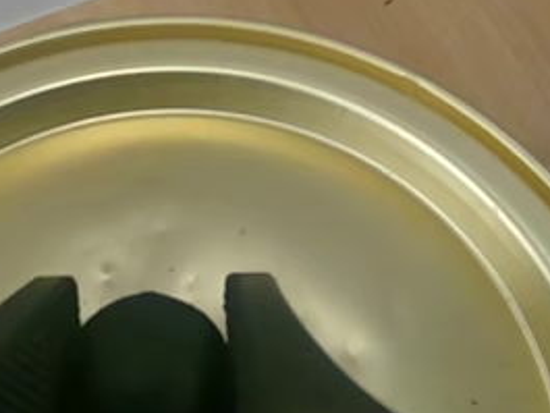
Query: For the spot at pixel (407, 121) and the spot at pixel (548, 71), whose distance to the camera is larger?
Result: the spot at pixel (548, 71)
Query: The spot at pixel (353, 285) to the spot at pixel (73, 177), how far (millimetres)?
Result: 67 mm
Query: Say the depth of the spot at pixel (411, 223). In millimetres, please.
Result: 179 mm
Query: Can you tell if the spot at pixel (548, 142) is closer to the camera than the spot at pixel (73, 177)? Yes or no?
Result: no
